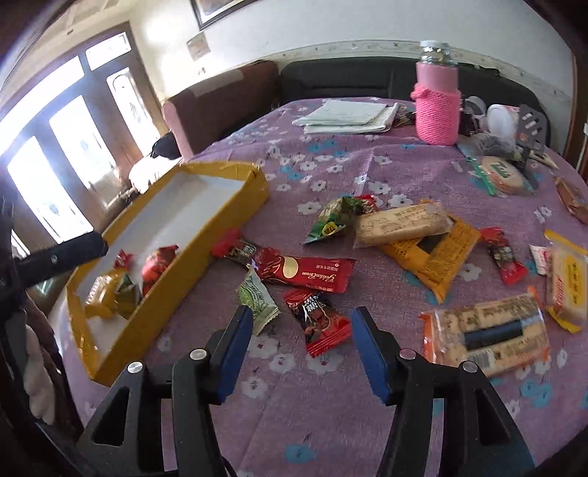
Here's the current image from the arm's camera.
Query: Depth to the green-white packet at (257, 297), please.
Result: 176 millimetres, roughly.
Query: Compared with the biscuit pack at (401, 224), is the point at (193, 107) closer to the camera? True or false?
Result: false
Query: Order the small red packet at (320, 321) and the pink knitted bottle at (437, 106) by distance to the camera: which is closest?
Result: The small red packet is in front.
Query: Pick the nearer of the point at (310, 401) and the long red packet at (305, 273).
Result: The nearer one is the point at (310, 401).
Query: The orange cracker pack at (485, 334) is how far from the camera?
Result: The depth is 111 millimetres.
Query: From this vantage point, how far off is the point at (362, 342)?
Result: 94 millimetres from the camera.
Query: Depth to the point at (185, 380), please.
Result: It's roughly 58 millimetres from the lens.
